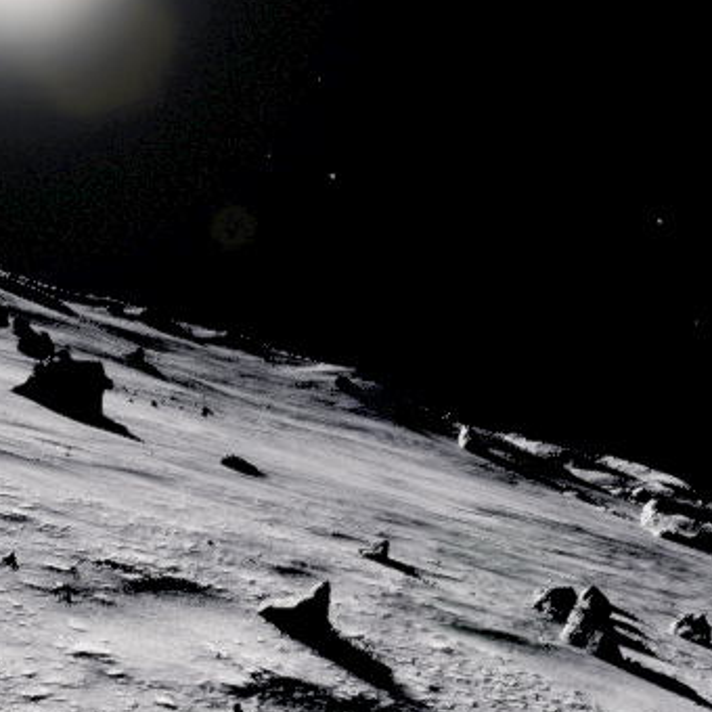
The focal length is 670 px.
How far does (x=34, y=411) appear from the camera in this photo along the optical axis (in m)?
10.4

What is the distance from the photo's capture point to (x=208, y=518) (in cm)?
532

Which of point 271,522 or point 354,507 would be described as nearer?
point 271,522

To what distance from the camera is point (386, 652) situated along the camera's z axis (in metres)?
3.15

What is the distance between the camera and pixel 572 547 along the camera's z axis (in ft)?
65.1

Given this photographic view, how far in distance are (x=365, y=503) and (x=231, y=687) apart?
11.0 m

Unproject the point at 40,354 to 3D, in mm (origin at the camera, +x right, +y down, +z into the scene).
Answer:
(-16394, 37, 33223)

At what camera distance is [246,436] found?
75.9 ft

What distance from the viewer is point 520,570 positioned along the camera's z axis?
957cm

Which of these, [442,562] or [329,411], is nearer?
[442,562]

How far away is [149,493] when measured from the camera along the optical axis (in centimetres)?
566

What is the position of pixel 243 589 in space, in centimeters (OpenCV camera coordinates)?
(-59, 118, 344)

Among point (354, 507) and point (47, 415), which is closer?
point (47, 415)

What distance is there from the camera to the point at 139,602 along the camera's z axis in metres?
2.68

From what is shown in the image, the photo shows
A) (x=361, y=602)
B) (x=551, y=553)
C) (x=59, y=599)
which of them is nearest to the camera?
(x=59, y=599)

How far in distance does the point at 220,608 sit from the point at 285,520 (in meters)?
3.85

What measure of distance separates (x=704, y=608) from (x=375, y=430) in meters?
62.0

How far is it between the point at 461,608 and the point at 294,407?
2714 inches

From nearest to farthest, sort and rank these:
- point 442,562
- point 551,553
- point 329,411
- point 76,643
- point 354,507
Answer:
point 76,643 → point 442,562 → point 354,507 → point 551,553 → point 329,411

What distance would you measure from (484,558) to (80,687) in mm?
8536

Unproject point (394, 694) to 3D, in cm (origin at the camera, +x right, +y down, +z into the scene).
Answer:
(12, 125, 261)

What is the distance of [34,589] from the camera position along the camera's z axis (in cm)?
241

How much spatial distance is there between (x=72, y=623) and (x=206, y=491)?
4948 millimetres
